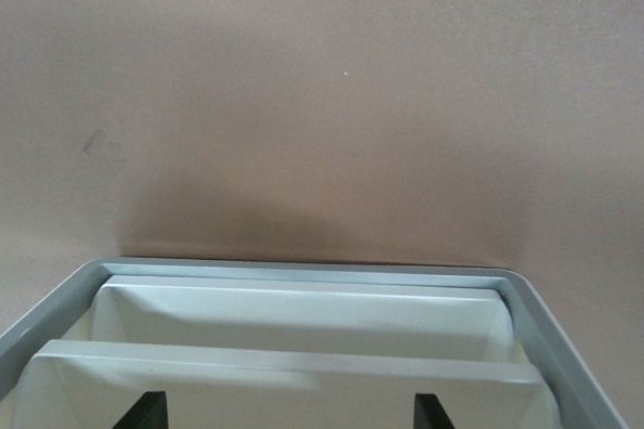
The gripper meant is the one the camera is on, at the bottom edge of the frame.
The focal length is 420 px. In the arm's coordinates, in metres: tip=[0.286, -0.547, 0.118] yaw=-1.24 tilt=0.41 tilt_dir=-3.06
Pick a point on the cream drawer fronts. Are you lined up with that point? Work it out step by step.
Cream drawer fronts: pixel (291, 373)
Spot straight below the gripper: (290, 416)
Error right in the picture: about -0.005 m
Error up in the picture: about -0.010 m, after correcting for the viewing angle (in raw pixels, the point is above the landing spot)
Picture right, in the arm's axes = (cos(yaw), sin(yaw)) = (cos(-1.24), sin(-1.24)) = (0.325, -0.946)
Picture up, in the arm's axes = (-sin(yaw), cos(yaw)) = (0.946, 0.325)
Move = error right * picture right + error up * picture up = -0.005 * (0.325, -0.946) + (-0.010) * (0.946, 0.325) = (-0.011, 0.001) m
New position = tip + move = (0.286, -0.547) + (-0.011, 0.001) = (0.275, -0.546) m
Length of the move = sqrt((-0.011)^2 + 0.001^2) = 0.011 m
Lined up (within 0.02 m)? 0.011 < 0.02, so yes
